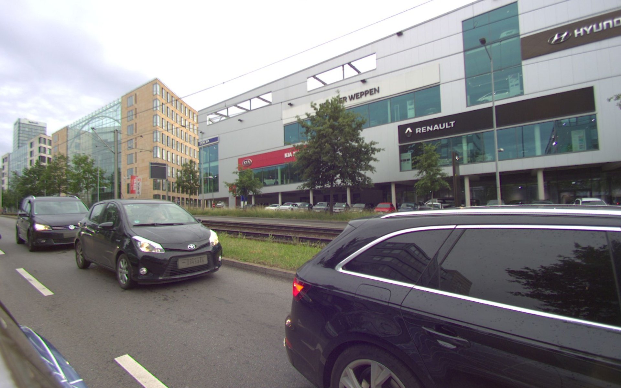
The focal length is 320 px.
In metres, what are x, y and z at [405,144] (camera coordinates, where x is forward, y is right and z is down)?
(35.92, 11.15, -5.26)

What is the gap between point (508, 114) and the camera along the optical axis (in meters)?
29.7

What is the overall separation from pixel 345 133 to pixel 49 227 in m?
21.4

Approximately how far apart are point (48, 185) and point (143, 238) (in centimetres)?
8827

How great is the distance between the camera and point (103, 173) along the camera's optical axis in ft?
221

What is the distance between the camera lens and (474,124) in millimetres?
31464

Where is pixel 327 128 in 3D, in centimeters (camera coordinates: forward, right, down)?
(2663, 177, -520)

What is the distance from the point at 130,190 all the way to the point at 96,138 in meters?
48.8

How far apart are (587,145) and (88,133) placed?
4072cm

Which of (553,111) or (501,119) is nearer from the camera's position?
(553,111)

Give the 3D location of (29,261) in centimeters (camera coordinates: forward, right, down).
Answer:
(800, -685, 165)

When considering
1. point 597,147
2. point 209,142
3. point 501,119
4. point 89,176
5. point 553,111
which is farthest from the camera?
point 89,176

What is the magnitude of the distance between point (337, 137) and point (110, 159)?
879 inches

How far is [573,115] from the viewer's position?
2696 cm

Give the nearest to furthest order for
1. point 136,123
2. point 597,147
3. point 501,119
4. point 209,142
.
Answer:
point 597,147, point 501,119, point 209,142, point 136,123

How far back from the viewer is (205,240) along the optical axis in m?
5.92

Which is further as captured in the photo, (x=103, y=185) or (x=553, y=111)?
(x=103, y=185)

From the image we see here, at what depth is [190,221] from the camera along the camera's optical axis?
6.67 metres

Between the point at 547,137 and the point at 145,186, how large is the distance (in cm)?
7252

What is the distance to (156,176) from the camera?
155ft

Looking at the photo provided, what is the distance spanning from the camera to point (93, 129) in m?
25.3

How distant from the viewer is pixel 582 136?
26504mm
